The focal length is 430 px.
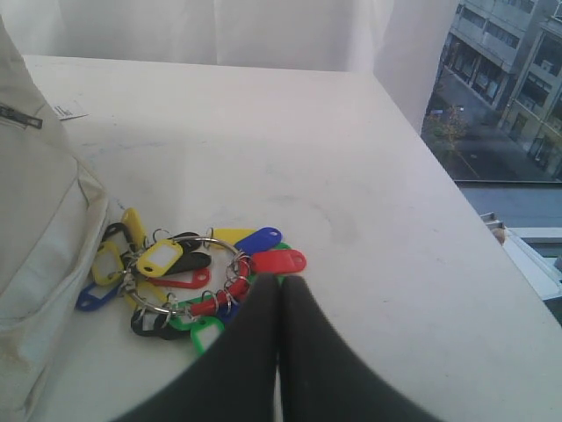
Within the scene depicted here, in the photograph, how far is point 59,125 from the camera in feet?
1.306

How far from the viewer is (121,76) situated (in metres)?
0.673

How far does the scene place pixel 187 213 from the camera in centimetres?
40.2

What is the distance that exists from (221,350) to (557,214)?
2321 millimetres

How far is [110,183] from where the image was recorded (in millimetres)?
432

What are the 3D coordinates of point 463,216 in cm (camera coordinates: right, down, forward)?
(18.2, 2.4, 43.3)

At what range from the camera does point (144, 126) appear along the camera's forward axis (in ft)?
1.776

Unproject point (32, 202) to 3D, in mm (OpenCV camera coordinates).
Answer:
(-178, 7, 314)

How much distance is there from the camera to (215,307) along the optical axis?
30.1 cm

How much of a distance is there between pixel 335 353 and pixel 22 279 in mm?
261

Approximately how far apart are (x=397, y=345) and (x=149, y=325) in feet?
0.557

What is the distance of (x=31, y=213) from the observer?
1.008 feet

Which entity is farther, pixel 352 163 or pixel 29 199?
pixel 352 163

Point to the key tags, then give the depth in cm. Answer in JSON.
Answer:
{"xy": [189, 264], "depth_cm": 33.8}

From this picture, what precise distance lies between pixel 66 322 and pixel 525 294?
1.127 feet

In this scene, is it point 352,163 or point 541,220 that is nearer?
point 352,163

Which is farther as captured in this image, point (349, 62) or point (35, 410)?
point (349, 62)

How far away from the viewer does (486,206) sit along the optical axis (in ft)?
6.620
